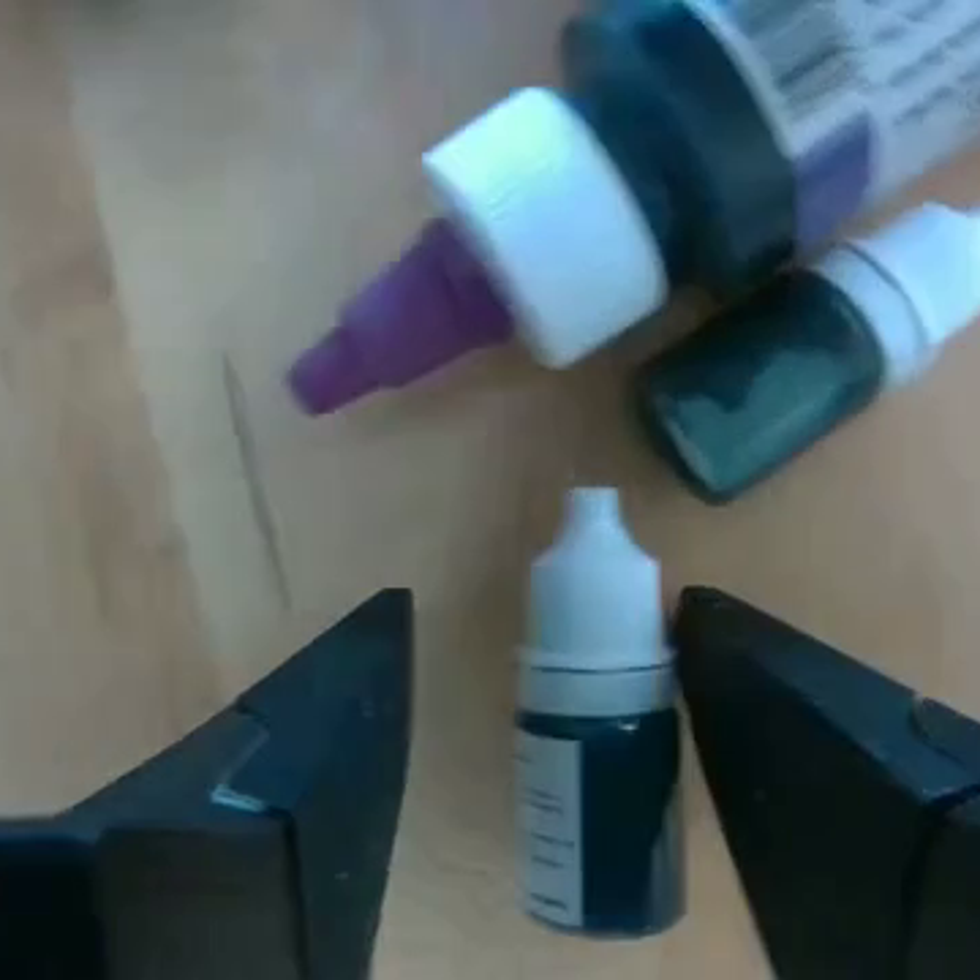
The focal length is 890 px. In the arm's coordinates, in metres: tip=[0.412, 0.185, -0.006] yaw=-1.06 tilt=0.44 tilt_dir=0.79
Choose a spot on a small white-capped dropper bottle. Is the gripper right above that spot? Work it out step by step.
Small white-capped dropper bottle: pixel (594, 714)
Going straight down, the gripper lands at: (571, 641)
Offset right in the picture ≈ 0.004 m
Offset up in the picture ≈ -0.006 m
Picture right, in the arm's axes = (cos(yaw), sin(yaw)) = (cos(-1.06), sin(-1.06)) = (0.489, -0.872)
Picture up, in the arm's axes = (-sin(yaw), cos(yaw)) = (0.872, 0.489)
Move = offset right * picture right + offset up * picture up = 0.004 * (0.489, -0.872) + (-0.006) * (0.872, 0.489) = (-0.003, -0.006) m
Target = tip + move = (0.412, 0.185) + (-0.003, -0.006) = (0.409, 0.179) m
Length of the move = sqrt((-0.003)^2 + (-0.006)^2) = 0.007 m
Lined up (within 0.02 m)? 0.007 < 0.02, so yes
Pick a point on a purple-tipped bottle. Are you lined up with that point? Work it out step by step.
Purple-tipped bottle: pixel (706, 151)
Going straight down, the gripper lands at: (571, 641)
Offset right in the picture ≈ 0.014 m
Offset up in the picture ≈ 0.048 m
Picture right, in the arm's axes = (cos(yaw), sin(yaw)) = (cos(-1.06), sin(-1.06)) = (0.489, -0.872)
Picture up, in the arm's axes = (-sin(yaw), cos(yaw)) = (0.872, 0.489)
Move = offset right * picture right + offset up * picture up = 0.014 * (0.489, -0.872) + 0.048 * (0.872, 0.489) = (0.049, 0.011) m
Target = tip + move = (0.412, 0.185) + (0.049, 0.011) = (0.461, 0.196) m
Length of the move = sqrt(0.049^2 + 0.011^2) = 0.050 m
Lined up (within 0.02 m)? 0.050 >= 0.02, so no
